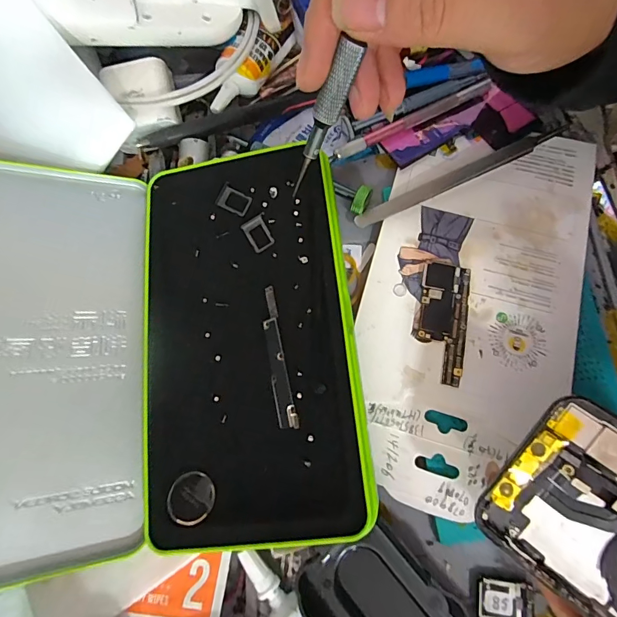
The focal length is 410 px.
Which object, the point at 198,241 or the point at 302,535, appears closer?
the point at 302,535

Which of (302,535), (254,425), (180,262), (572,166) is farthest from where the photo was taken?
(572,166)

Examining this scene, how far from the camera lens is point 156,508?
0.633 feet

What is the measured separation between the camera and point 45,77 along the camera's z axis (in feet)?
0.699

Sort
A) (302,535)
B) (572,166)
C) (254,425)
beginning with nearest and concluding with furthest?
1. (302,535)
2. (254,425)
3. (572,166)

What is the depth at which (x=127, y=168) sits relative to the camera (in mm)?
258

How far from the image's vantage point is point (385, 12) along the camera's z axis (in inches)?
5.27

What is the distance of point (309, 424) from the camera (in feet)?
0.623

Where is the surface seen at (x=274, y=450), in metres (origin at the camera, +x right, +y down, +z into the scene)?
(-0.015, 0.064, 0.190)

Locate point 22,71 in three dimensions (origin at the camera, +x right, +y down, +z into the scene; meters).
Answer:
(-0.151, -0.126, 0.211)

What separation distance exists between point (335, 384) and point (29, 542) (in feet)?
0.478

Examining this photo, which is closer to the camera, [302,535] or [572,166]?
[302,535]

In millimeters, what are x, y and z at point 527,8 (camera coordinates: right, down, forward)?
(70, -96, 120)

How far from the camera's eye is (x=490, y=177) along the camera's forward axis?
24.7 centimetres

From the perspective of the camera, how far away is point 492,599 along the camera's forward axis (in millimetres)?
202

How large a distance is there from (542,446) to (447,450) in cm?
5.7

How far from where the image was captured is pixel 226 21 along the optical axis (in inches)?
9.55

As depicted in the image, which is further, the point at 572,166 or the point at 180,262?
the point at 572,166

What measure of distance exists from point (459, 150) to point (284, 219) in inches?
5.13

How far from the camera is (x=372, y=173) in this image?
259 millimetres

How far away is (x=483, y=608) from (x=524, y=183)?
23.1 centimetres

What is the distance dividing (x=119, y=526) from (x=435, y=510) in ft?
0.488

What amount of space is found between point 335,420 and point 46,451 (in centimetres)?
13.3
